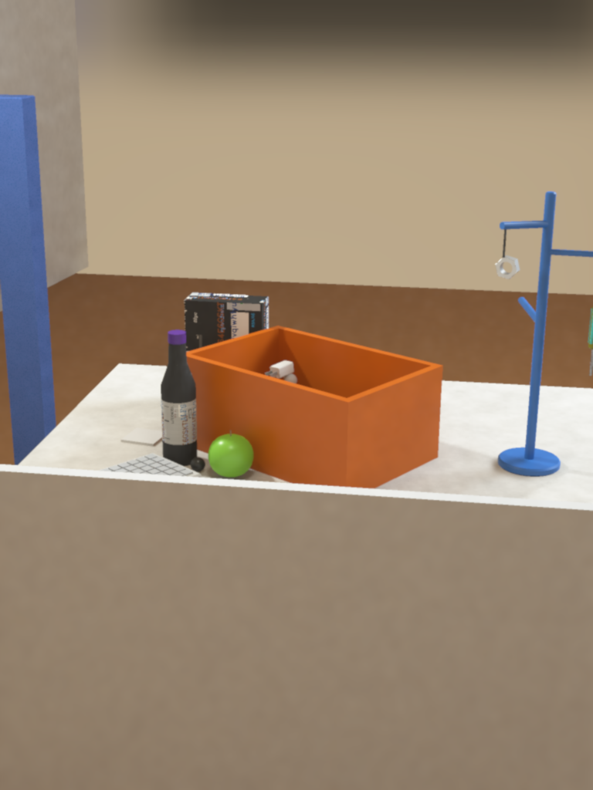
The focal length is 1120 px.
Q: Find the depth of the bottle at x=178, y=404.
A: about 1.89 meters
Q: How far is the nut at x=513, y=264 from me, looking through this camera?
A: about 1.77 meters
Q: Which one is less deep in the scene, the ball at x=198, y=464 or the surface at x=155, y=389?
A: the ball at x=198, y=464
